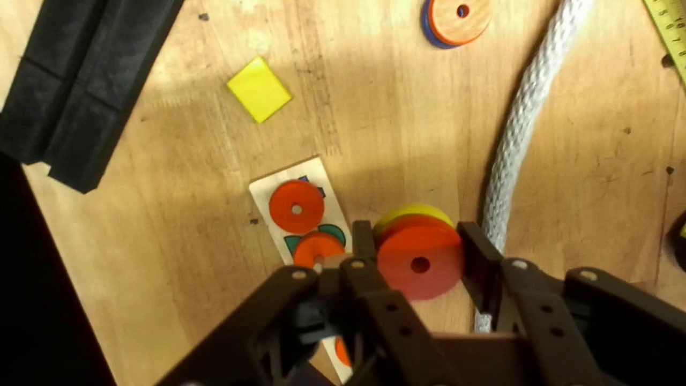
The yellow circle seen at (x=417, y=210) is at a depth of 15.9 cm.
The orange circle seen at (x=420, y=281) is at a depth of 15.1 cm.
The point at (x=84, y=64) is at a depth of 24.9 cm.
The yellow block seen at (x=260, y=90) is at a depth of 25.3 cm.
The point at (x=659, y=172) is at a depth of 28.1 cm.
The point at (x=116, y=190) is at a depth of 28.4 cm.
